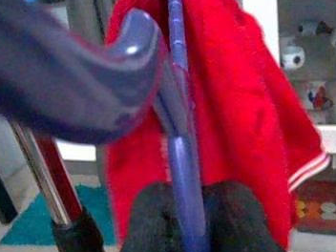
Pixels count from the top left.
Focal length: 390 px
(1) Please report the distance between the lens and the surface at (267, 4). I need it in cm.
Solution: Looks like 68.4 centimeters.
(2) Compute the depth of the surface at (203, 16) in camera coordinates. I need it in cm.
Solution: 11.3 centimeters or so.
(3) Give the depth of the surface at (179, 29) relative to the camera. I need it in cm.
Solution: 10.0 centimeters, roughly.
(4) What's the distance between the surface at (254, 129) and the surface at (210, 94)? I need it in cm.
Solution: Straight line: 1.7 centimeters.
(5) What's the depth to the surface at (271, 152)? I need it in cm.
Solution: Around 12.6 centimeters.
